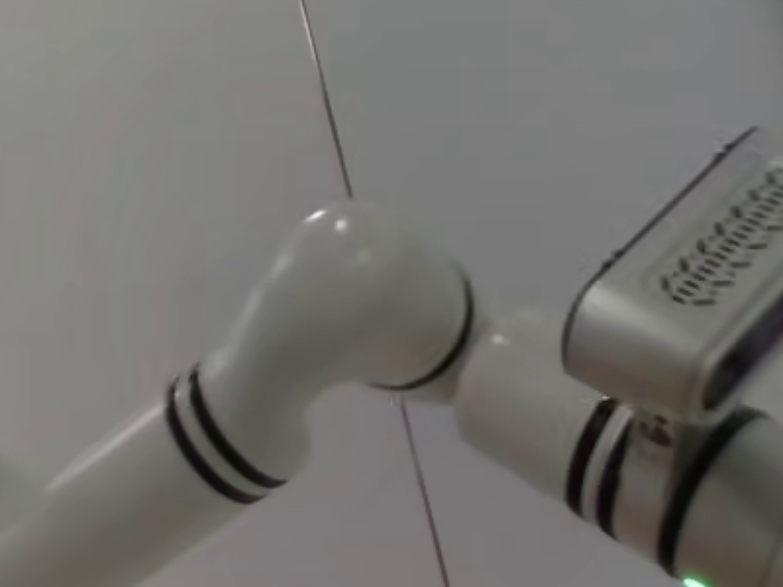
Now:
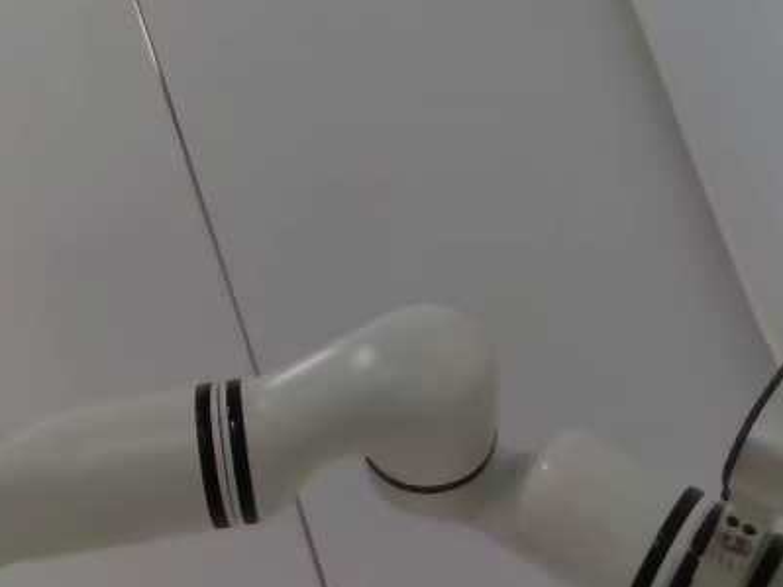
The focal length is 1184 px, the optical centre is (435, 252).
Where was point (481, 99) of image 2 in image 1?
[643, 138]
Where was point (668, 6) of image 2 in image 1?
out of view
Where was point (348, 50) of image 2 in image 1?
[511, 83]
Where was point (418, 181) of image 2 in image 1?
[573, 218]
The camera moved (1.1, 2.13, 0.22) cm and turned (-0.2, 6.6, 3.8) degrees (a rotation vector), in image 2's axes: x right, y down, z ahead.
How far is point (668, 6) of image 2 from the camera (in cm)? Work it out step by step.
In image 1: out of view, so can't triangulate
Estimated depth: about 88.3 cm
